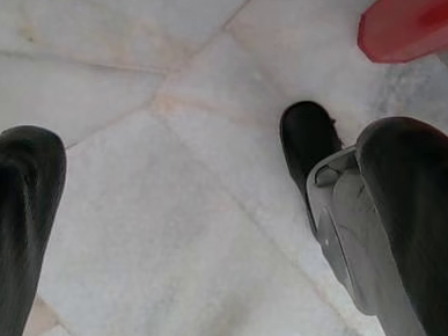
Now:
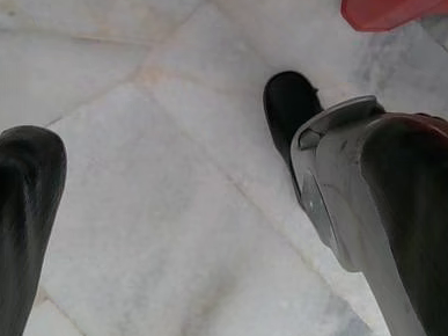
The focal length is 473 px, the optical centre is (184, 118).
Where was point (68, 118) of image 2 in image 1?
[83, 144]
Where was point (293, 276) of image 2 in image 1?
[306, 308]
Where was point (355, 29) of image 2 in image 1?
[372, 60]
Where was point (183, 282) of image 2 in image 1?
[195, 310]
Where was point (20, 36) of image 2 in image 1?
[38, 62]
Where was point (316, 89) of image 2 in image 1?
[333, 120]
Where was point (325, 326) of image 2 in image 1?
out of view
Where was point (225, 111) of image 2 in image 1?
[239, 140]
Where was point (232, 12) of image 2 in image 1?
[247, 41]
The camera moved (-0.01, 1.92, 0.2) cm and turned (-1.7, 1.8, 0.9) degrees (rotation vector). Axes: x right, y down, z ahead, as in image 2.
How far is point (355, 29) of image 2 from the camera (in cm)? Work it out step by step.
Match in image 1: (372, 60)
Lens distortion: small
Without the rotation = (372, 60) rotated by (1.7, -1.8, -0.9) degrees = (355, 44)
Disparity in y = 44 - 29 = 15 px
Pixels from centre = 44 - 118 = -74 px
Depth = (focal length * move down - pixels from centre * move ahead) / disparity = (473 * 1.92 - (-74) * 0.2) / 15 = (908.16 - (-14.8)) / 15 = 922.96 / 15 = 61.5 cm
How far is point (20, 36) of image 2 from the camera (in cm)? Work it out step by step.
Match in image 1: (38, 62)
Lens distortion: small
Without the rotation = (38, 62) rotated by (1.7, -1.8, -0.9) degrees = (20, 50)
Disparity in y = 50 - 36 = 14 px
Pixels from centre = 50 - 118 = -68 px
Depth = (focal length * move down - pixels from centre * move ahead) / disparity = (473 * 1.92 - (-68) * 0.2) / 14 = (908.16 - (-13.6)) / 14 = 921.76 / 14 = 65.8 cm
